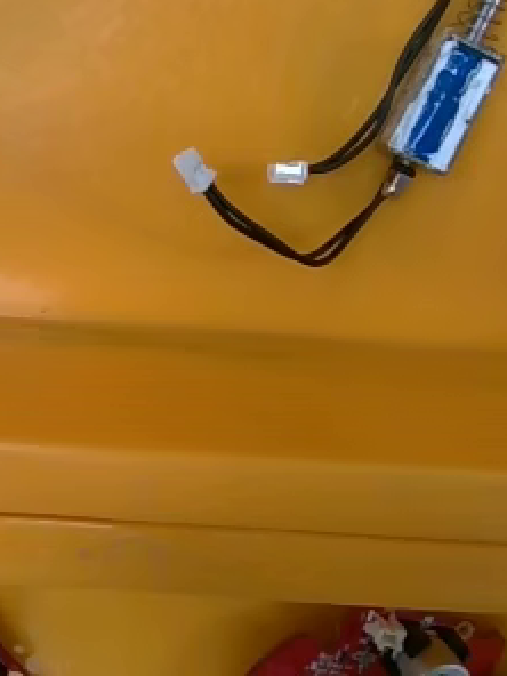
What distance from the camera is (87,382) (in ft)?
0.642

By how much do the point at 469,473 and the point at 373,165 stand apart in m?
0.082

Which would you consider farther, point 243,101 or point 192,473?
point 243,101

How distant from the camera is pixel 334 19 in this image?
21.2 centimetres

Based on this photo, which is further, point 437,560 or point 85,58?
point 85,58

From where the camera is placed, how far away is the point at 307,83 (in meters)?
0.215

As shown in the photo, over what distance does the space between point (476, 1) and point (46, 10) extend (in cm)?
10.0

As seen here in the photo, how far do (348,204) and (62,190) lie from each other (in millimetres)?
70

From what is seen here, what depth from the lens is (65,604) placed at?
0.813 ft

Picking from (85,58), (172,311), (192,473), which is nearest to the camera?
(192,473)

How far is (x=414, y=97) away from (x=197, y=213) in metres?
0.057

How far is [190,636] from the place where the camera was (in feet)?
0.838

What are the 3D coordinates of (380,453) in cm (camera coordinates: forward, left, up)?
(18.0, -2.4, -2.2)

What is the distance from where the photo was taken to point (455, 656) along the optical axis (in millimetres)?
246

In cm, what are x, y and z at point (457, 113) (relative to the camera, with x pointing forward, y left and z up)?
(21.0, -4.6, 5.1)

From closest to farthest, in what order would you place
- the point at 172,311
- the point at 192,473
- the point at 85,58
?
the point at 192,473, the point at 85,58, the point at 172,311

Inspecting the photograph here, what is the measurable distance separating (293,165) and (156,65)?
0.040m

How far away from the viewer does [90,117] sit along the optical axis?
0.210 m

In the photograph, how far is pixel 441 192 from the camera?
22.8cm

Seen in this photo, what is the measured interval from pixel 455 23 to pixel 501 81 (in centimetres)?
1.8

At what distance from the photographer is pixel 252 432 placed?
0.597 ft

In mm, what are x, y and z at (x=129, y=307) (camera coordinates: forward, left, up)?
(226, 32, 8)

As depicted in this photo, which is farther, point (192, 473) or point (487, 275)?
point (487, 275)
